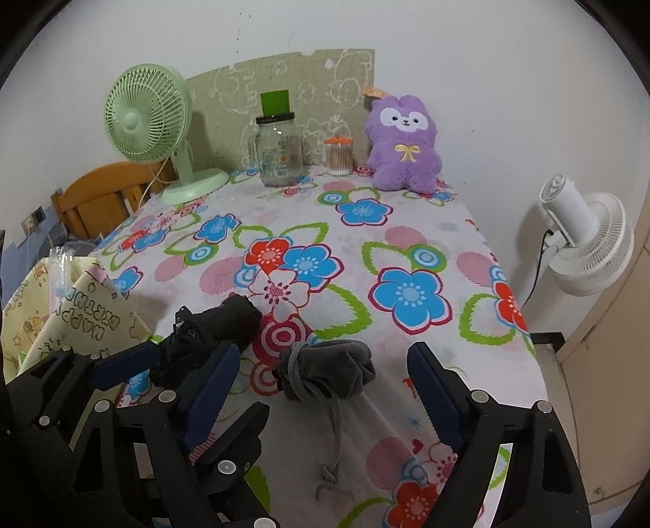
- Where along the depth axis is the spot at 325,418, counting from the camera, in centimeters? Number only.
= 14.9
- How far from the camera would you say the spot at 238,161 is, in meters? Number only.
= 0.568
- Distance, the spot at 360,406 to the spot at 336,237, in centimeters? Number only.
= 20.6
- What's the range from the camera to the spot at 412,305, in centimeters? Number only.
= 21.9
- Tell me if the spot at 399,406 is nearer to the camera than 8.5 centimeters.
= no
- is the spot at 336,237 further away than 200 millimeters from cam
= yes
